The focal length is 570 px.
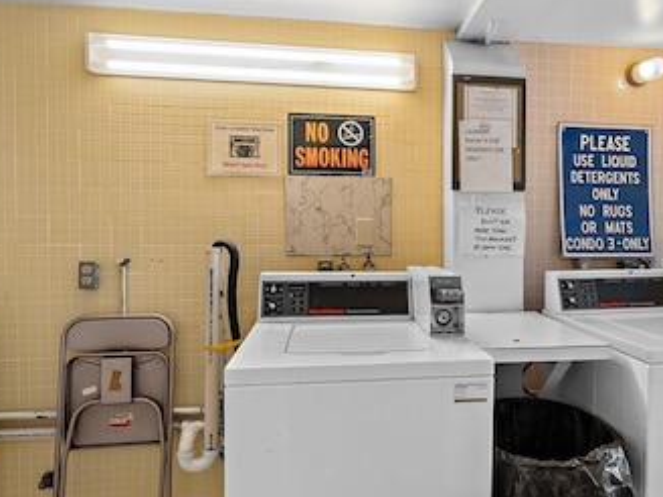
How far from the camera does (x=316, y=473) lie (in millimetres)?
1631

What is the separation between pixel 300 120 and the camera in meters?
2.78

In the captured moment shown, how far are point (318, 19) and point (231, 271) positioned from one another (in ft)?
4.18

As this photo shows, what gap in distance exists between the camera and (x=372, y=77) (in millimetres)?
2703

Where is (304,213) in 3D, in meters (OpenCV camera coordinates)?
(-0.11, -0.17, 2.79)

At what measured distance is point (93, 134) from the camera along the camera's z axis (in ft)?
9.16

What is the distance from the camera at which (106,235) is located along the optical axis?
2.80 m

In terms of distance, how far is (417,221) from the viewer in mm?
2812

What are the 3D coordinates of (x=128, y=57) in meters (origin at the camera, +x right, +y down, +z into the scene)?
(-0.88, -0.85, 2.72)

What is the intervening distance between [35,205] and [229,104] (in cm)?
97

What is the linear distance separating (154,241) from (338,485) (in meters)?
1.60

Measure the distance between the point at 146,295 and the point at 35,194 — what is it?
654mm

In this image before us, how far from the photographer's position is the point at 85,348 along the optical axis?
273 centimetres

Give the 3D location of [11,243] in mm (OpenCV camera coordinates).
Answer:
(-1396, -21, 2806)

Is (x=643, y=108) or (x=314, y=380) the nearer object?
(x=314, y=380)

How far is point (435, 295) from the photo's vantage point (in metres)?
2.05

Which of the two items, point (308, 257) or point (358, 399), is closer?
point (358, 399)

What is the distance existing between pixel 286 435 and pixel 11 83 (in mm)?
2128

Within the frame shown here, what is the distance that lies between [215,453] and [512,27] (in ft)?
7.64

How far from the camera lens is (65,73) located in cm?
278

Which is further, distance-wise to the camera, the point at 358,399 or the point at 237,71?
the point at 237,71
